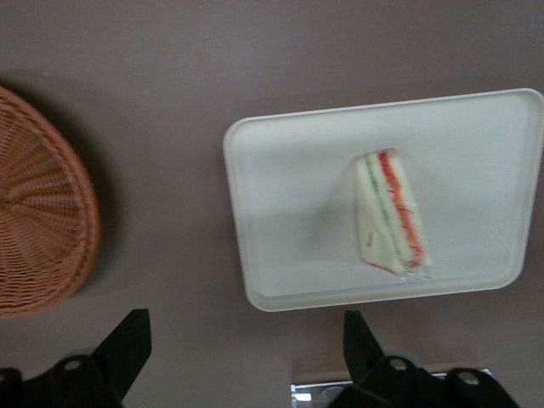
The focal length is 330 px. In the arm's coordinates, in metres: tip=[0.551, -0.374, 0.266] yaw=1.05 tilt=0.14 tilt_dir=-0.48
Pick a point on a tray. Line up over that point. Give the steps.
Tray: at (288, 187)
Where the gripper would land: (262, 187)
Offset right in the picture ≈ 0.033 m
Offset up in the picture ≈ -0.001 m
Picture right, in the arm's axes = (cos(yaw), sin(yaw)) = (cos(1.05), sin(1.05)) = (0.498, 0.867)
Picture up, in the arm's axes = (-sin(yaw), cos(yaw)) = (-0.867, 0.498)
Move = offset right × picture right + offset up × picture up = 0.033 × (0.498, 0.867) + (-0.001) × (-0.867, 0.498) = (0.017, 0.028) m
New position = tip + move = (0.551, -0.374) + (0.017, 0.028) = (0.568, -0.346) m
Length of the move = √(0.017² + 0.028²) = 0.033 m
Already lined up (within 0.02 m)? 0.033 ≥ 0.02, so no
